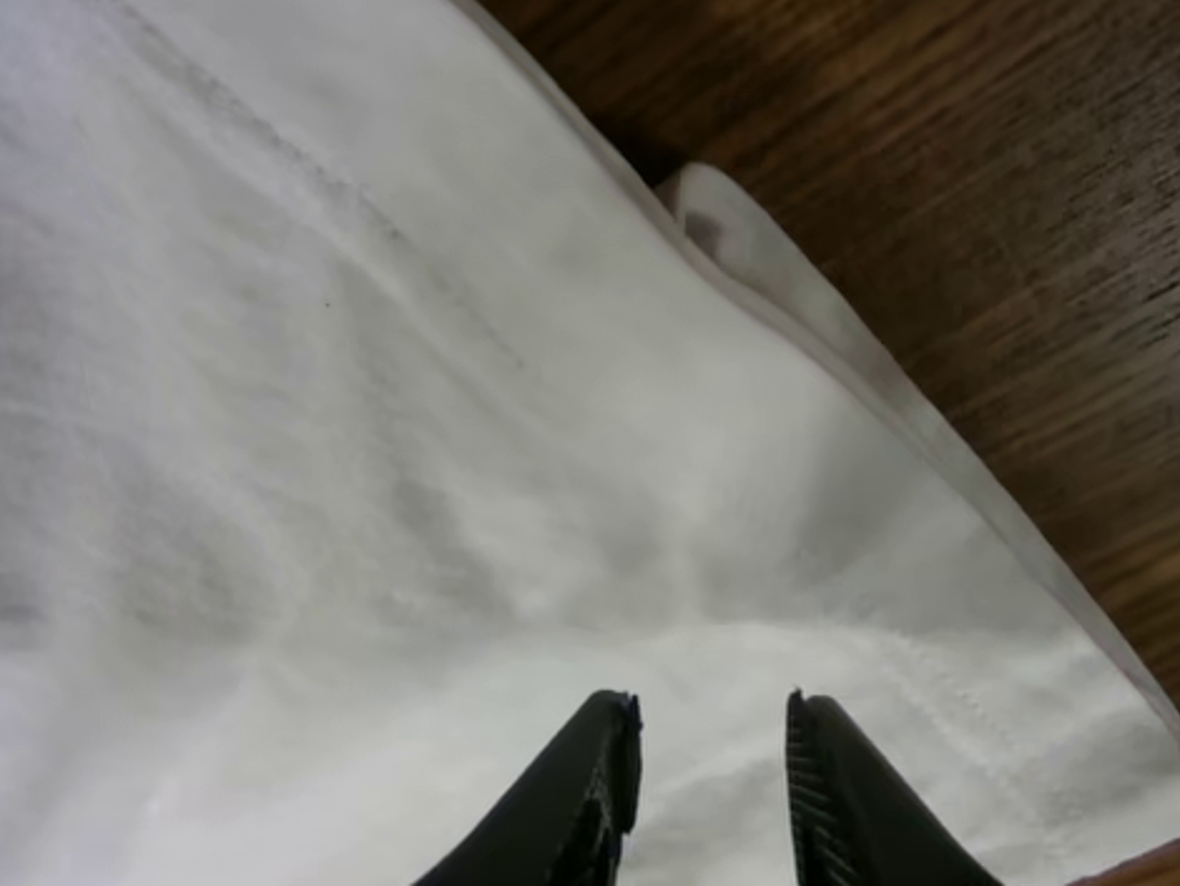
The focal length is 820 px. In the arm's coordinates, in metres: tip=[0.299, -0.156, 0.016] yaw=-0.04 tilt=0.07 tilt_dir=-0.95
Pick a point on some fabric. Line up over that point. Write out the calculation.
Fabric: pixel (400, 468)
Going straight down, the gripper lands at: (705, 595)
Offset right in the image ~ -0.040 m
Offset up in the image ~ 0.020 m
Image right, in the arm's axes = (cos(yaw), sin(yaw)) = (cos(-0.04), sin(-0.04)) = (0.999, -0.040)
Image up, in the arm's axes = (-sin(yaw), cos(yaw)) = (0.040, 0.999)
Move = offset right * image right + offset up * image up = -0.040 * (0.999, -0.040) + 0.020 * (0.040, 0.999) = (-0.039, 0.022) m
Target = tip + move = (0.299, -0.156) + (-0.039, 0.022) = (0.260, -0.134) m
Distance to move = sqrt((-0.039)**2 + 0.022**2) = 0.045 m
Lined up before the move (within 0.02 m)? 0.045 >= 0.02, so no
